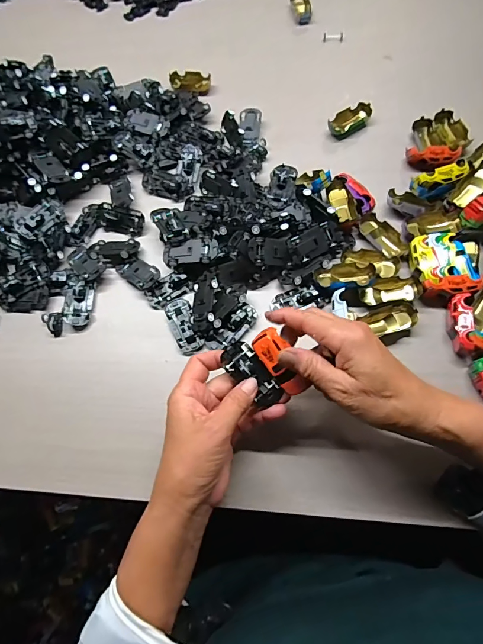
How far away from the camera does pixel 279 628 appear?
218mm

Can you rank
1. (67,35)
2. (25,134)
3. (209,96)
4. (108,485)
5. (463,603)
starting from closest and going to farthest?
(463,603) < (108,485) < (25,134) < (209,96) < (67,35)

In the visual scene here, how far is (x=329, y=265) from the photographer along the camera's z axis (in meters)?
0.417

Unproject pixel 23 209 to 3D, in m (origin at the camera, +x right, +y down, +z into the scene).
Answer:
(-0.270, -0.140, 0.454)

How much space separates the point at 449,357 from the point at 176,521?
1.023 ft

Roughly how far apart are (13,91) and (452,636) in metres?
0.696

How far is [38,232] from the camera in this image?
45.1 centimetres

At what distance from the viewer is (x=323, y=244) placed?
0.425 m

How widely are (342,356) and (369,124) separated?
0.397m

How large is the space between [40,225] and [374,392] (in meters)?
0.428

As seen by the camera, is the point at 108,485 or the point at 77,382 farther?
the point at 77,382

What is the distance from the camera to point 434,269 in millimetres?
396

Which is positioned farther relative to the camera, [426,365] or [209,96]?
[209,96]

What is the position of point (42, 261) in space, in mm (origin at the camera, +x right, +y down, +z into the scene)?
(-241, -73, 444)

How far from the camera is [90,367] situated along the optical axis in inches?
16.13

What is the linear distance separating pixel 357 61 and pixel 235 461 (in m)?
0.610

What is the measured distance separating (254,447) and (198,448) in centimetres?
10.0

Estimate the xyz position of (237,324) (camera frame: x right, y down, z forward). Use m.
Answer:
(-0.004, 0.002, 0.406)

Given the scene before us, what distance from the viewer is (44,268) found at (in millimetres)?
441

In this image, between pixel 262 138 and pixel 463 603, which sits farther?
pixel 262 138

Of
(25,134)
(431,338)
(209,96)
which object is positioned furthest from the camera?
(209,96)

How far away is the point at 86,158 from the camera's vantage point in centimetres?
49.1

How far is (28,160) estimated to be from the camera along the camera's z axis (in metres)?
0.468
